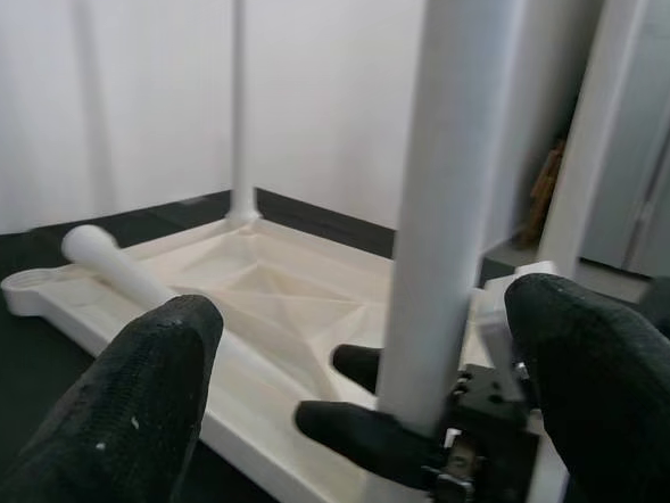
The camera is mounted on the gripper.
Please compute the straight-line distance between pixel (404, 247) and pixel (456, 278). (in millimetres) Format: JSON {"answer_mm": 25}
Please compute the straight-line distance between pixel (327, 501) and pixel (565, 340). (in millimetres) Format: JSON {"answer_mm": 234}
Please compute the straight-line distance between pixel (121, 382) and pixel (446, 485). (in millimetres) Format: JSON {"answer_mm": 160}
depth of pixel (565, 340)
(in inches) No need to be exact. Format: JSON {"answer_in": 3}
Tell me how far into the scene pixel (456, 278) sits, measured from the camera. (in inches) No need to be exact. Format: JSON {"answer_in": 8}
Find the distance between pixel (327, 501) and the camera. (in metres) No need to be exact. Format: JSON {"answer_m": 0.27}
